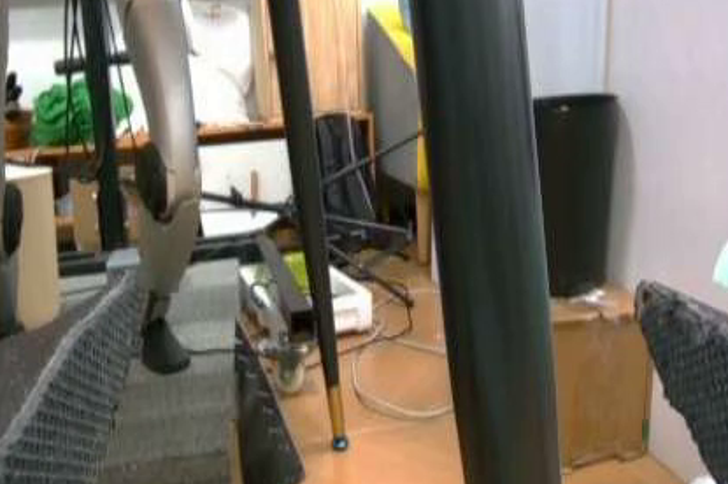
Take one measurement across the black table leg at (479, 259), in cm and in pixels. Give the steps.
Physical span: about 4.8 cm
Edges: (439, 264), (544, 252)
Apparent span = sqrt((544 - 439)^2 + (264 - 252)^2) = 106 px
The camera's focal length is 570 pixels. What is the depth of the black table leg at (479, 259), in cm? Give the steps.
Distance = focal length * physical span / apparent span = 570 * 4.8 / 106 = 25.8 cm
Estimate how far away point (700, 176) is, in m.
0.819
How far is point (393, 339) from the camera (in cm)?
142.6
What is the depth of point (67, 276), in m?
1.653
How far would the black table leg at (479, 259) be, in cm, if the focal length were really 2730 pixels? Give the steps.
Distance = focal length * physical span / apparent span = 2730 * 4.8 / 106 = 123.6 cm
